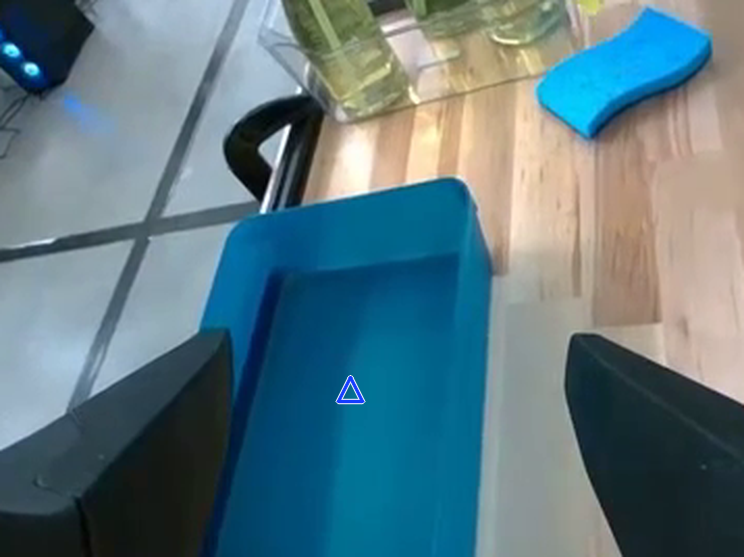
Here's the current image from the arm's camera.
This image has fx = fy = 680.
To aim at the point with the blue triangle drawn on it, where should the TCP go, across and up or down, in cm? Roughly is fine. Shift it 1 centimetre left and 19 centimetres down.
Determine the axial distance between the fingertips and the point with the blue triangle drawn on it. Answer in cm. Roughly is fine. About 30 centimetres, forward only.
